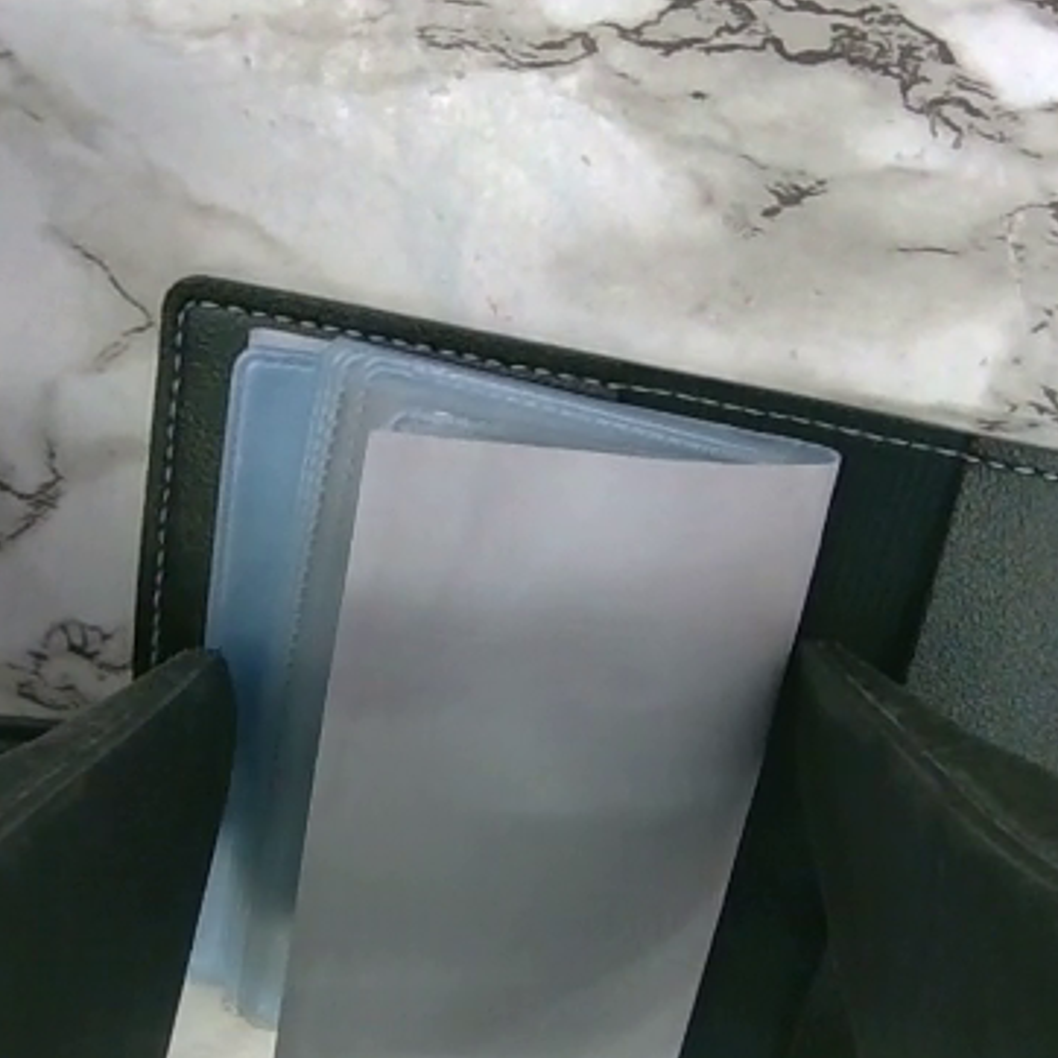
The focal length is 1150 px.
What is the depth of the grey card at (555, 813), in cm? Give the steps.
Actual span ≈ 5.3 cm
Endpoints: (317, 777), (736, 842)
Span in pixels = √((736 - 317)² + (842 - 777)²) = 424 px
Depth = focal length × actual span / span in pixels = 1150 × 5.3 / 424 = 14.4 cm
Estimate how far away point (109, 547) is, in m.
0.159
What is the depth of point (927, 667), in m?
0.149
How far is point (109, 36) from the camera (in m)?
0.141
